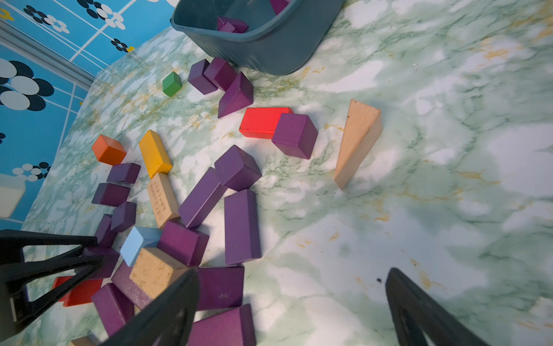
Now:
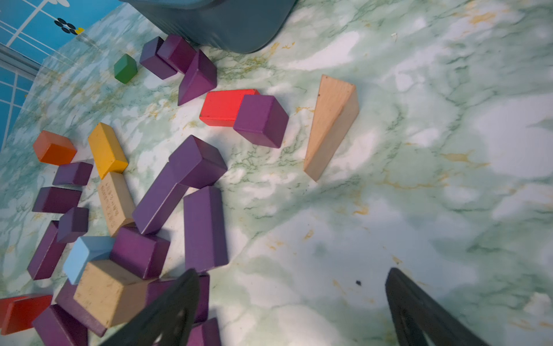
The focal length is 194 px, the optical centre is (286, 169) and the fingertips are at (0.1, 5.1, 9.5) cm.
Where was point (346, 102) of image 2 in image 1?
[372, 124]
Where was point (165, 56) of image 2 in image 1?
[210, 76]
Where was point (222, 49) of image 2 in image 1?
[259, 70]
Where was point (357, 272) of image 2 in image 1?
[378, 270]
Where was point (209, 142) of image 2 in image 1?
[246, 151]
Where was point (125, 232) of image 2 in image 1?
[171, 225]
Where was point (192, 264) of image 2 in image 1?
[231, 255]
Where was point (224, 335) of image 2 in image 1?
[256, 319]
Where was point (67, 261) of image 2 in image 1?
[123, 247]
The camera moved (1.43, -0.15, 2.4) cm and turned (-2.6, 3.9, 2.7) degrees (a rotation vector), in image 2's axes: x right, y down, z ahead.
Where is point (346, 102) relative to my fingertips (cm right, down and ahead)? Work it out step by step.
Same point in image 1: (372, 124)
Lens distortion: small, but non-square pixels can throw off triangulation
Depth ≈ 11.9 cm
Right of the camera ≈ 3.6 cm
Down from the camera ≈ -3.8 cm
From the fingertips = (right, down, depth) − fingertips = (3.6, -3.8, 11.9) − (0.1, 5.1, 9.5) = (3.5, -8.9, 2.4) cm
Between the fingers? no
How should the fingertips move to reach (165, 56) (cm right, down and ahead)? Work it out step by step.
Same point in image 1: (210, 76)
Lens distortion: small
Without the rotation = (210, 76) rotated by (2.6, -3.9, -2.7) degrees = (188, 66)
Shift in x = 188 − 165 = 23 px
Pixels from centre = 188 − 286 = -98 px
Depth = (focal length × move right − pixels from centre × move ahead) ÷ shift = (194 × 1.43 − (-98) × 2.4) ÷ 23 = (277.42 − (-235.2)) ÷ 23 = 512.62 ÷ 23 = 22.3 cm
Right of the camera ≈ -14.1 cm
Down from the camera ≈ -12.1 cm
From the fingertips = (right, down, depth) − fingertips = (-14.1, -12.1, 22.3) − (0.1, 5.1, 9.5) = (-14.2, -17.2, 12.8) cm
Between the fingers? no
